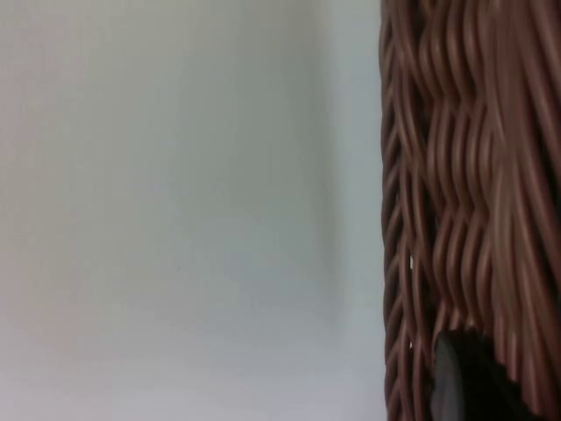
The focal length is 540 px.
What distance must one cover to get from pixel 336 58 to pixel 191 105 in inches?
4.51

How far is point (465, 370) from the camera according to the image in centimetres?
12.1

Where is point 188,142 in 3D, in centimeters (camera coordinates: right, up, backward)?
(-5.7, 4.7, -32.4)

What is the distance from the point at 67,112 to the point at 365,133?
0.662 ft

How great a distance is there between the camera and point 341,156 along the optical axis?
38.0 cm

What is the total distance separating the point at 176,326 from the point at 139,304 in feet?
0.087

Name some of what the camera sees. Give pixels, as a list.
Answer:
- woven basket wall (465,175)

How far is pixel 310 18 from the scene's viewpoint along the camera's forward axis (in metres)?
0.367

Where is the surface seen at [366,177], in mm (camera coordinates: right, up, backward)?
(60, 31, -390)

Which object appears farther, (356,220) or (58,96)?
(356,220)

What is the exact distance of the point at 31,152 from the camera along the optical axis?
0.283m

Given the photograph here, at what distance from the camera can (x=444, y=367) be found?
0.413ft

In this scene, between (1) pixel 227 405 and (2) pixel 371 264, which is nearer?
(1) pixel 227 405

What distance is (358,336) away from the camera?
388 mm

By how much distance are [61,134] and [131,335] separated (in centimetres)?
11.7

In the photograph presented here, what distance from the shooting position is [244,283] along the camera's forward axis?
0.343 meters

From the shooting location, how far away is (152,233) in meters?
0.314

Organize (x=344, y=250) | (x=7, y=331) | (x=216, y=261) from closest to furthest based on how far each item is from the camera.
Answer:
(x=7, y=331) < (x=216, y=261) < (x=344, y=250)
